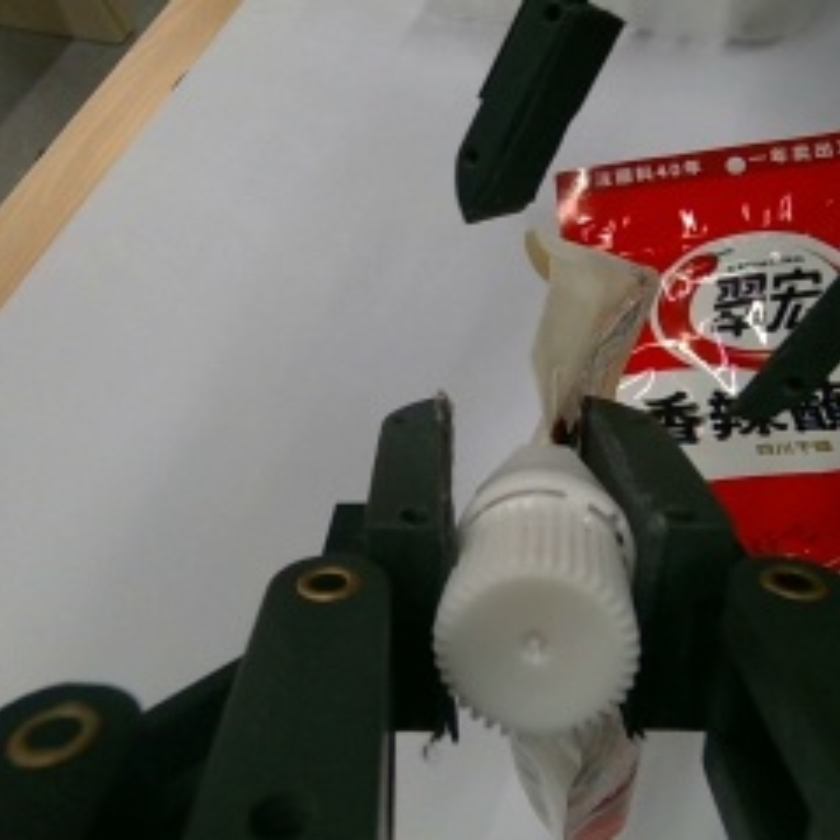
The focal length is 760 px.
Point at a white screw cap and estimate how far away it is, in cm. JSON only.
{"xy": [537, 624], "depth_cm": 7.5}
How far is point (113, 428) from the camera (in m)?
0.362
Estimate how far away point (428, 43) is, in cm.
44.3
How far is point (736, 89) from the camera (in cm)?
37.8
